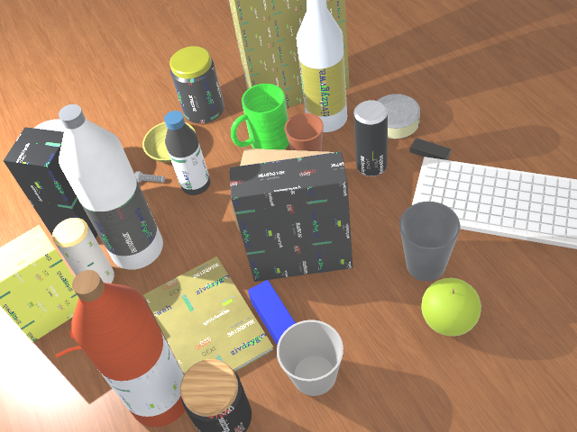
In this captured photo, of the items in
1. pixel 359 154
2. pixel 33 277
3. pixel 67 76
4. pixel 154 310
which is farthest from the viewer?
pixel 67 76

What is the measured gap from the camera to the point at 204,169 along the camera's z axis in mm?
1181

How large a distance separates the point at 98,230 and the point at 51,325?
0.163 m

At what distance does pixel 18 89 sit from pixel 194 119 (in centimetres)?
40.7

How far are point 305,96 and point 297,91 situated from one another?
7.0 centimetres

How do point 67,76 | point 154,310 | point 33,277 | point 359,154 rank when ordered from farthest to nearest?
point 67,76
point 359,154
point 154,310
point 33,277

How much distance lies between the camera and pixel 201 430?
2.971 feet

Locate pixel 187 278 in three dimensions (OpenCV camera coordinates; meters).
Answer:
(-0.157, 0.098, 1.092)

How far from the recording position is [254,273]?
1.068 metres

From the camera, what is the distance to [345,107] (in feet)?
4.099

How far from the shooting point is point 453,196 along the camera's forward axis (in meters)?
1.125

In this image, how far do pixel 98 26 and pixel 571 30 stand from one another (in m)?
0.981

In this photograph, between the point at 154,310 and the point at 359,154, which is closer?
the point at 154,310

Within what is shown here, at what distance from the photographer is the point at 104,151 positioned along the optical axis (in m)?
0.941

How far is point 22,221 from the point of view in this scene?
121.3 centimetres

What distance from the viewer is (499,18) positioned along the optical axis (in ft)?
4.596

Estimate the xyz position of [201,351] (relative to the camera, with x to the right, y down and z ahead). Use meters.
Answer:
(-0.126, 0.197, 1.013)

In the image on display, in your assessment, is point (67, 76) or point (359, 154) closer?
point (359, 154)

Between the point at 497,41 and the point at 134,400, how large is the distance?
95.7cm

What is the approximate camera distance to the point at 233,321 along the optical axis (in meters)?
1.037

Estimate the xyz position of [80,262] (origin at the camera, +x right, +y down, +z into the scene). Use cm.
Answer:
(-30.8, 6.9, 103.7)

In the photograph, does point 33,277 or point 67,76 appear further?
point 67,76

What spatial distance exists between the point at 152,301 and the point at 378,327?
13.58 inches
